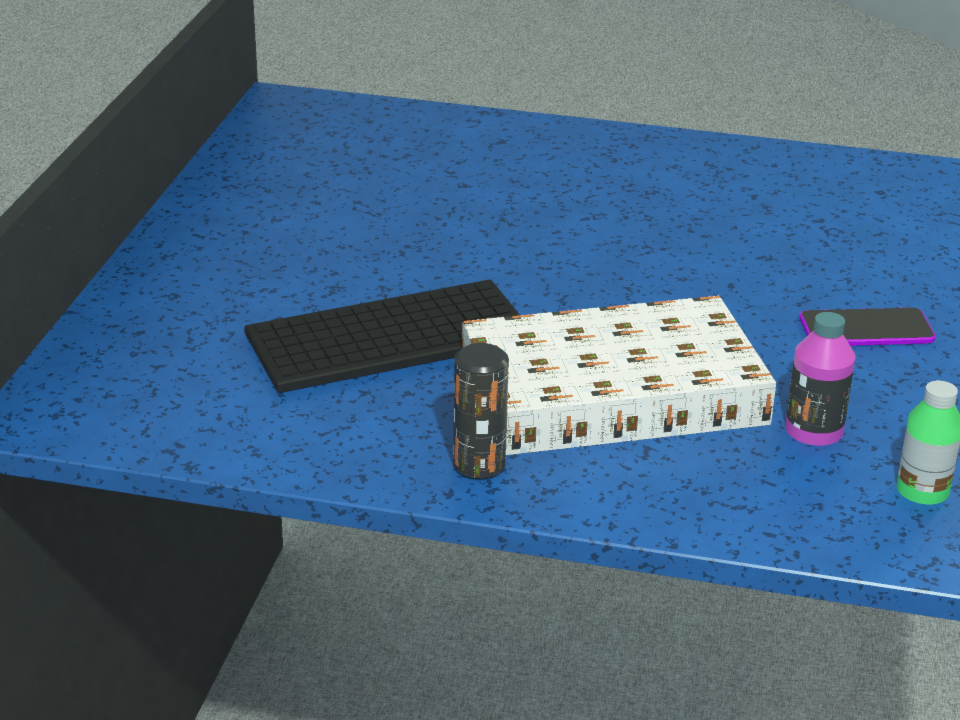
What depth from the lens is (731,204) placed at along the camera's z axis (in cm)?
228.7

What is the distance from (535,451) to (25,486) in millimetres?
598

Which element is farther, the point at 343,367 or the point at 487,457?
the point at 343,367

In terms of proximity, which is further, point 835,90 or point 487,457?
point 835,90

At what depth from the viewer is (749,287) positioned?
2.11 metres

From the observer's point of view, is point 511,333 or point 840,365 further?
point 511,333

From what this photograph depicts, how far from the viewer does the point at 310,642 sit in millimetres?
2864

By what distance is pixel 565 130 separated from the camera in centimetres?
246.8

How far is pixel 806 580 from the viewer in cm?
166.0

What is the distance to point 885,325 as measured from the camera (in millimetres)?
2022

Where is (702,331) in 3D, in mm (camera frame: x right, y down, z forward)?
(241, -31, 1916)

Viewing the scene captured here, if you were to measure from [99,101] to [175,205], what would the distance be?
2.48 meters

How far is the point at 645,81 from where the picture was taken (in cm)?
479.0

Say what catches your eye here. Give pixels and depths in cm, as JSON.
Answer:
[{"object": "keyboard", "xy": [372, 335], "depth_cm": 196.8}]

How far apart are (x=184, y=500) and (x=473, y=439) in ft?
0.98

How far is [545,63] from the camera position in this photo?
16.019 feet

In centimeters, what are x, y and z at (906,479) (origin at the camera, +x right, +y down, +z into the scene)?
(42.3, 11.8, 175.0)

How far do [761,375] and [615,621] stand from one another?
3.794 feet
